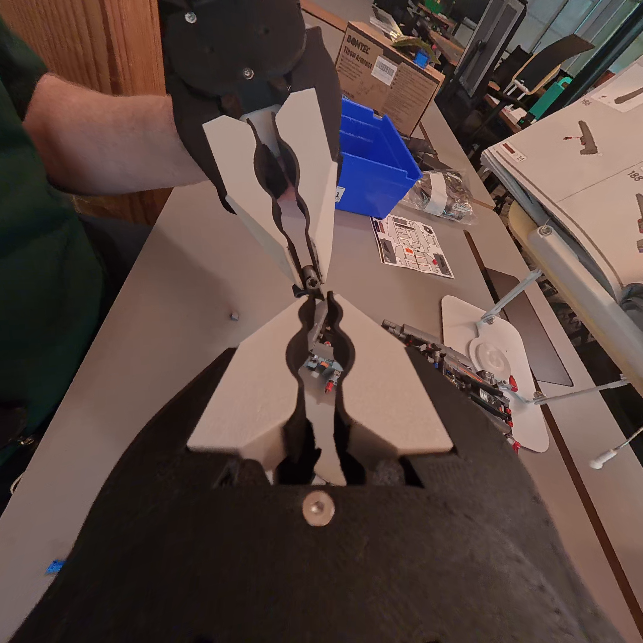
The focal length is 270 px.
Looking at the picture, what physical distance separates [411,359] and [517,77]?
3464 mm

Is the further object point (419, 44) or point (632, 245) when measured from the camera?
point (419, 44)

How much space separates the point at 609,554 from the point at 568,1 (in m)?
8.088

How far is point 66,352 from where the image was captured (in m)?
0.230

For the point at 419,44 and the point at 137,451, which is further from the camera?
the point at 419,44

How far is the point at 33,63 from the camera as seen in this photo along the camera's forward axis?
0.234 m

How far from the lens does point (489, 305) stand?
50.9 cm

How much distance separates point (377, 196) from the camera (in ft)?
1.573

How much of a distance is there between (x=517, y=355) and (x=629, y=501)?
0.751 feet

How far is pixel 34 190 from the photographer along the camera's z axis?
0.198m

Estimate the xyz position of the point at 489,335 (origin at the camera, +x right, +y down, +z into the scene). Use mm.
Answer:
(280, 23, 451)

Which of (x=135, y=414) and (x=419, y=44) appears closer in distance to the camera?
(x=135, y=414)

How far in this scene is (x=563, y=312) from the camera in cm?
197.1

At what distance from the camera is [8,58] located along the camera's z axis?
217mm

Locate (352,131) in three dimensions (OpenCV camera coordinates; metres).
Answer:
(0.066, -0.400, 0.567)

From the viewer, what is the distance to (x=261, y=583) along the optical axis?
0.041 meters

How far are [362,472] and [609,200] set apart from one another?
37.2 centimetres
